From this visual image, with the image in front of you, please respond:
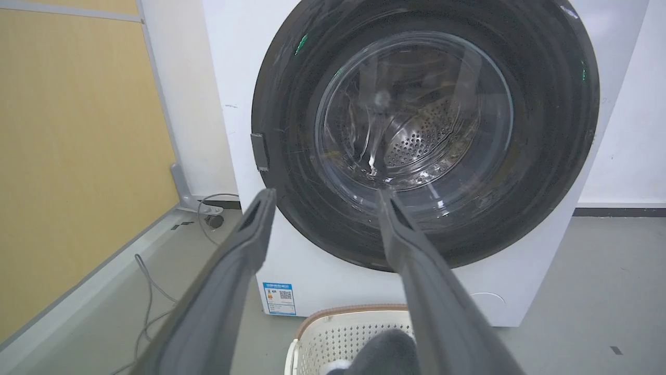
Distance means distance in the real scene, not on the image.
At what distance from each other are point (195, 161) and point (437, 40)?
105.0cm

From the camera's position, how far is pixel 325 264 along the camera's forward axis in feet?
1.777

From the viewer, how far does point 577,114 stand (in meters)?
0.324

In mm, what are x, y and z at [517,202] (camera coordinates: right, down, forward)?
(299, 34, 398)

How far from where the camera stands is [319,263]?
54.1 cm

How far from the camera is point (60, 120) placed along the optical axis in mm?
631

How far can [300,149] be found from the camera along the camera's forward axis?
0.428 m

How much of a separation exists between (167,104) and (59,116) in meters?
0.394

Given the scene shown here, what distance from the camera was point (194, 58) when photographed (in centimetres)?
90.9

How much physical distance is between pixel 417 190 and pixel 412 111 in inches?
5.89

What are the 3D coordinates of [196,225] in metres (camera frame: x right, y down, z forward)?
(-0.580, 0.191, 1.093)

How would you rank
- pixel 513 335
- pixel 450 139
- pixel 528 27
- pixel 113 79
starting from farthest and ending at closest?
pixel 113 79, pixel 513 335, pixel 450 139, pixel 528 27

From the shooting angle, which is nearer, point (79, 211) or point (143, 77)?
point (79, 211)

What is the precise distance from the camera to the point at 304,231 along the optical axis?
47.1cm

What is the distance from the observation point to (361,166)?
19.14 inches

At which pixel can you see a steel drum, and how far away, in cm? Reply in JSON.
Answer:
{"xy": [417, 140], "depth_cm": 45.8}

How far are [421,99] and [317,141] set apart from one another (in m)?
0.188

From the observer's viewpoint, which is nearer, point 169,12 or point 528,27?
point 528,27
